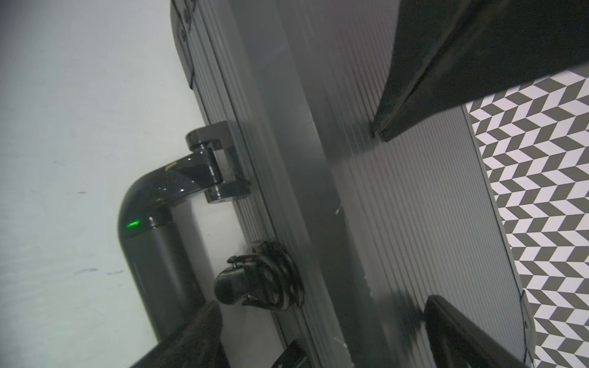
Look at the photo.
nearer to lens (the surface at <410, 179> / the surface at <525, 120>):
The surface at <410, 179>
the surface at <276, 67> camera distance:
6.8 cm
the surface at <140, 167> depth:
12.8 cm
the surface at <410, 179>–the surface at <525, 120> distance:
50.3 cm
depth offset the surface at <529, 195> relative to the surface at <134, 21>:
27.5 cm
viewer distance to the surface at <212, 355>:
8.7 cm
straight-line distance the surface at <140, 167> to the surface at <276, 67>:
11.2 cm
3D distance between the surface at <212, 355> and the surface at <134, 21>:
19.4 cm
